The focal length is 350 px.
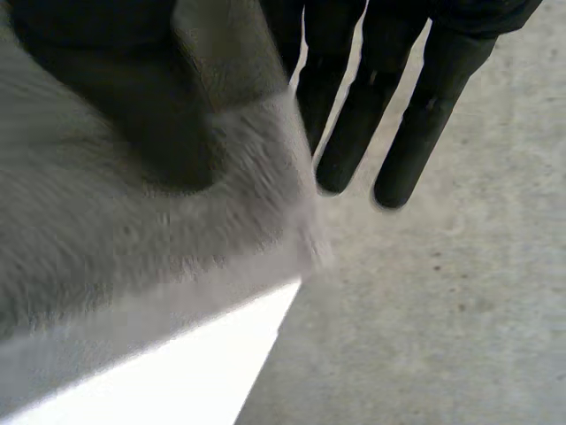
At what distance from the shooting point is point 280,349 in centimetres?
66.5

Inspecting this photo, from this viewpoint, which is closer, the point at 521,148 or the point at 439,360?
the point at 521,148

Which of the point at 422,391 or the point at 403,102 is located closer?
the point at 403,102

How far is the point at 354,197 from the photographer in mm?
542

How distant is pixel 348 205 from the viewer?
54.8 cm

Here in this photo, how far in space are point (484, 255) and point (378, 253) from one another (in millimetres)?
151

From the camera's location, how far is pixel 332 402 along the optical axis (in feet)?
2.180

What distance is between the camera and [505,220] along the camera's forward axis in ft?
1.596

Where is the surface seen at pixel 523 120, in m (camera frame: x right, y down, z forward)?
(0.316, -0.115, 0.447)

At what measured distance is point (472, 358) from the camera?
557 millimetres

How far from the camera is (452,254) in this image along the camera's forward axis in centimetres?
52.1

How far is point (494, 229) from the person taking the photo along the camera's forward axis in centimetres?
49.4

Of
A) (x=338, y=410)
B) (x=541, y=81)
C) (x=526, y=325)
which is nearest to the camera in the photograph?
(x=541, y=81)

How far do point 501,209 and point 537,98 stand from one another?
14.8cm

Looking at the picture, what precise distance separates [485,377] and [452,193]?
31.4 centimetres

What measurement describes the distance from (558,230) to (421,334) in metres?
0.251

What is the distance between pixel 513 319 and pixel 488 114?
0.307 metres

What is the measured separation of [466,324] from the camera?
54.4 cm

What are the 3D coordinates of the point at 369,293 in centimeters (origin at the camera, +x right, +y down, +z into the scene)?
(14.8, 13.9, 57.9)

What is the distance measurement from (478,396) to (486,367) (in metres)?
0.059

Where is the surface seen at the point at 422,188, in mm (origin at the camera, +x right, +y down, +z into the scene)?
(208, -31, 508)

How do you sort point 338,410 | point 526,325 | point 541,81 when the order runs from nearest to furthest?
point 541,81 → point 526,325 → point 338,410

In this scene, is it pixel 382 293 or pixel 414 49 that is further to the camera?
pixel 382 293
